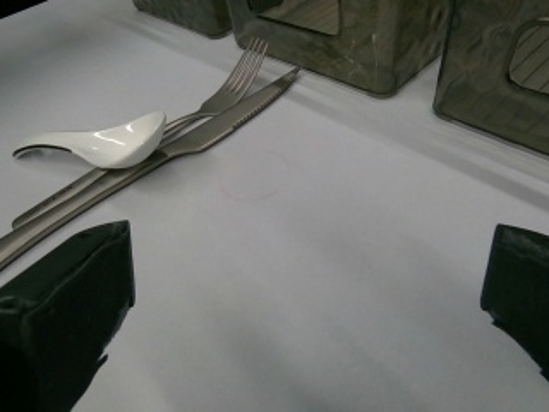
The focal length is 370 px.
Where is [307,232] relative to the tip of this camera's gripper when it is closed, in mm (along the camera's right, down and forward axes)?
(9, 6, 64)

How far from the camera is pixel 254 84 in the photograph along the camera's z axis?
0.872 ft

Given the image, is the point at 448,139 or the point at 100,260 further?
the point at 448,139

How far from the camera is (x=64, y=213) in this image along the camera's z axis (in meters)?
0.203

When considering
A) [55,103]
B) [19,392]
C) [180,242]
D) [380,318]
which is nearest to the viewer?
[19,392]

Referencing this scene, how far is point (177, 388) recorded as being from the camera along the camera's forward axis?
13.9 cm

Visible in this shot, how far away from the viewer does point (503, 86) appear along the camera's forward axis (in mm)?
178

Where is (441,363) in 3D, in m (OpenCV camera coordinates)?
(0.058, 0.055, 0.131)

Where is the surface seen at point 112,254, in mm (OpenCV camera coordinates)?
(-33, 10, 74)

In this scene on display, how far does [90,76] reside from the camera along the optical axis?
1.034ft

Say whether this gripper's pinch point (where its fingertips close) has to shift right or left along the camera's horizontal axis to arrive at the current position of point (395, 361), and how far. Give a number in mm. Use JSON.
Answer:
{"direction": "right", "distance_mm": 36}

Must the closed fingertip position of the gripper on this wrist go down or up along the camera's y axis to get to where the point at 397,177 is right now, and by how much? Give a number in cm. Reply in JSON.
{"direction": "up", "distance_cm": 2.1}

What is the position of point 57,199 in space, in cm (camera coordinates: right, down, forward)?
(-12.7, -0.4, 21.5)

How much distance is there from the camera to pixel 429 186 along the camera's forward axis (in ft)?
0.598

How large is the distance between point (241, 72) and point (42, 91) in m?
0.175

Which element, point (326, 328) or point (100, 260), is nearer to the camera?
point (100, 260)

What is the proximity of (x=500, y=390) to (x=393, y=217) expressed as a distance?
0.078 m

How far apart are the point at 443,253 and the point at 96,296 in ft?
0.450

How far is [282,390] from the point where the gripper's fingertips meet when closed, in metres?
0.063

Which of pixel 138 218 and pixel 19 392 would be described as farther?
pixel 138 218

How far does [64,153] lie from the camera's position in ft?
0.814

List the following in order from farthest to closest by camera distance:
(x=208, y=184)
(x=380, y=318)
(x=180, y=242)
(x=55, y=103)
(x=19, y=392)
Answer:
(x=55, y=103) > (x=208, y=184) > (x=180, y=242) > (x=380, y=318) > (x=19, y=392)

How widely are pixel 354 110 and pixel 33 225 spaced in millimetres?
196

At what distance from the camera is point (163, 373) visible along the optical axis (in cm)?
14.4

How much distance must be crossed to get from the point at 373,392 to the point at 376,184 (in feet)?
0.321

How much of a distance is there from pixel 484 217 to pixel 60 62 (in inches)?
14.53

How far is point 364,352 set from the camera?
13.7 cm
